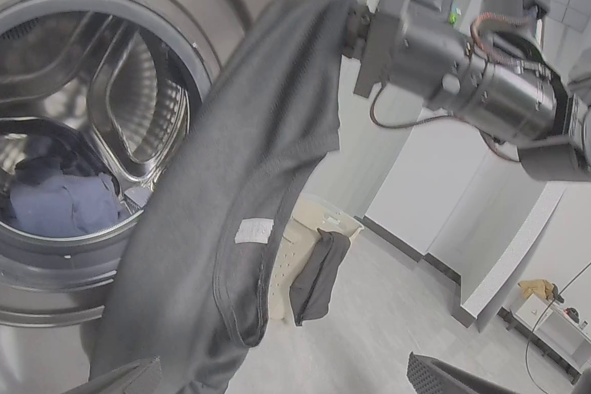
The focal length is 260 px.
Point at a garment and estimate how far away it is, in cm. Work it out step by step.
Location: (189, 294)
Edges: (157, 187), (281, 237)
Size in the image = sqrt((281 - 157)^2 + (237 - 187)^2) = 134 px
Physical size ≈ 10.5 cm
Depth = focal length * physical size / size in the image = 260 * 10.5 / 134 = 20.4 cm
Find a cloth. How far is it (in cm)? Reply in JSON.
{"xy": [311, 291], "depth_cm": 72.8}
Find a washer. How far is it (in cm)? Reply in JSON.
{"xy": [84, 69], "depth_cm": 35.3}
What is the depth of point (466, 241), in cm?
217.4
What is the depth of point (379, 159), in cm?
205.7
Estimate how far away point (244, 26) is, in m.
0.25
